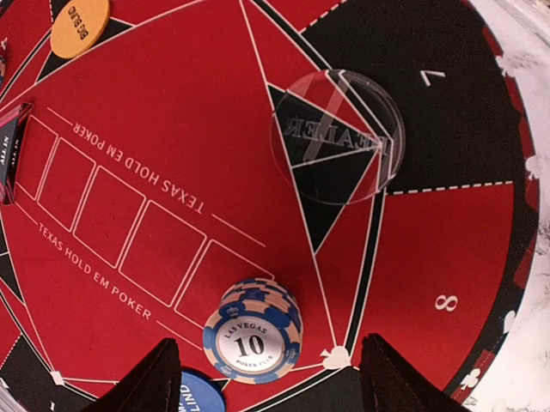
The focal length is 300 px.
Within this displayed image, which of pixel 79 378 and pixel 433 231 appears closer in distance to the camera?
pixel 433 231

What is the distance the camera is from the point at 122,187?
5.57 inches

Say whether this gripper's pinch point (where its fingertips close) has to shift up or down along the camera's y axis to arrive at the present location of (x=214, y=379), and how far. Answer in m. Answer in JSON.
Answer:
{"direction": "down", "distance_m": 0.047}

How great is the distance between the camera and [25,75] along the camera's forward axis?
0.145 metres

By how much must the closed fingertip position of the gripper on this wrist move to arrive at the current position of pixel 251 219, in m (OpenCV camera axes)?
(-0.009, -0.045, 0.043)

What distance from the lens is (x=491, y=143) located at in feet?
0.402

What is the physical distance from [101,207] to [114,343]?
0.083m

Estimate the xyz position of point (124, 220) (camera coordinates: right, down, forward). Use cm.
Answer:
(-7.5, 0.9, 14.3)

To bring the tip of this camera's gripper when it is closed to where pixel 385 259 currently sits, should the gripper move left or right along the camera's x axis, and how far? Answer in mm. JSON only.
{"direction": "right", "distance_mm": 55}

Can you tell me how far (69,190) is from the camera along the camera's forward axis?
0.145m

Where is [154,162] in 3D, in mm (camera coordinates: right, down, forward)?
(-56, -20, 139)

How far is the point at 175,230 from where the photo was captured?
140 millimetres

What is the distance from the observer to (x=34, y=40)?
14.3cm

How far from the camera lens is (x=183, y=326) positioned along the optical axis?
0.144 m

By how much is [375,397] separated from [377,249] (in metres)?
0.070

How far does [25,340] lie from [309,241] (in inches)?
8.96

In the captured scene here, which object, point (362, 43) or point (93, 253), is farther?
point (93, 253)

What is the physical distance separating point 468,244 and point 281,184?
101 millimetres

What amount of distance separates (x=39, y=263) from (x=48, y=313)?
3.5 centimetres

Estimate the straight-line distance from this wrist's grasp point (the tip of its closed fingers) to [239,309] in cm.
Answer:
2.2

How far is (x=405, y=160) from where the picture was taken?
0.128 metres

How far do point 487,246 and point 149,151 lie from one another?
183 mm

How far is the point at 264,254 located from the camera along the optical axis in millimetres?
137

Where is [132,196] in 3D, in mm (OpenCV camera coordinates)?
(-69, -4, 141)

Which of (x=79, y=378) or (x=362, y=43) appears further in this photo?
(x=79, y=378)
